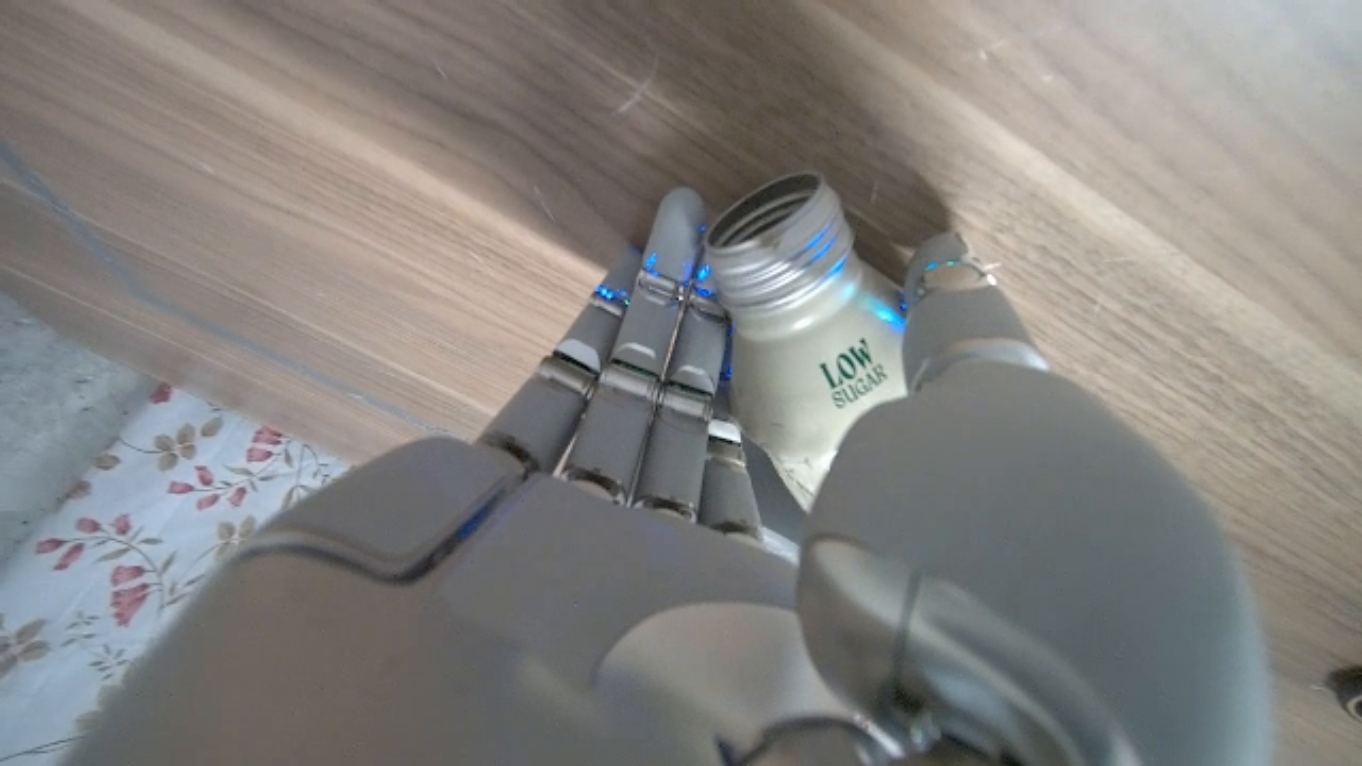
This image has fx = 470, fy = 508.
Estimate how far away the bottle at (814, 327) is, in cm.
10.9
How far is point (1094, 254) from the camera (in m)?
0.108
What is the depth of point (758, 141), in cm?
11.3
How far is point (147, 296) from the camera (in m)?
0.289
